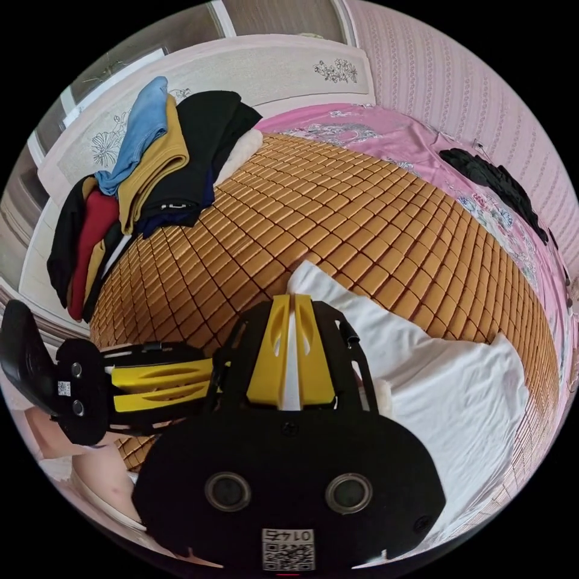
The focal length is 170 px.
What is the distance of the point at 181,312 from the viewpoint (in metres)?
0.22

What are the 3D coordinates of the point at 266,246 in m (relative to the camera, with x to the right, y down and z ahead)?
(-0.035, -0.070, 0.242)

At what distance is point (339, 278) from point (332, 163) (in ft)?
1.07

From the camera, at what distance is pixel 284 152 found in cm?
37.9

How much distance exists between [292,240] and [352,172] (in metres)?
0.23

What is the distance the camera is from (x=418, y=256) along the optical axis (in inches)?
7.83

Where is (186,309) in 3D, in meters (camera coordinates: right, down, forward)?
(-0.155, 0.021, 0.224)

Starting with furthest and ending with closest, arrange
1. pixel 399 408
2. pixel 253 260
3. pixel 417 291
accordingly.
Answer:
pixel 253 260
pixel 417 291
pixel 399 408

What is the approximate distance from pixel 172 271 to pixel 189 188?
152 millimetres

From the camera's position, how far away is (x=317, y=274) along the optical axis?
0.668ft

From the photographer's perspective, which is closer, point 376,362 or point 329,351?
point 329,351

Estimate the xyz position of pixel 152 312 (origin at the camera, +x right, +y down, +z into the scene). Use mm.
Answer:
(-235, 29, 234)

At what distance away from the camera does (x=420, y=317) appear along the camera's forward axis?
167 millimetres

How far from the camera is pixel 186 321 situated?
216 millimetres

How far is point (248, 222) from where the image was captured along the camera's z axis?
27.1cm

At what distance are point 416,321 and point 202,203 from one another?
1.274ft

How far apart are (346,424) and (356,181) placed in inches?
14.95

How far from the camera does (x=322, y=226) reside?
0.24 metres

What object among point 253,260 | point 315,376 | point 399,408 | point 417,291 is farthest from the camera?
point 253,260

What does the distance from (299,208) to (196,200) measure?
182mm

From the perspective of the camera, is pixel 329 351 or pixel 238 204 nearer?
pixel 329 351

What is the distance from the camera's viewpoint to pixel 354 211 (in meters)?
0.25

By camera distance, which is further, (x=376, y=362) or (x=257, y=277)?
(x=257, y=277)
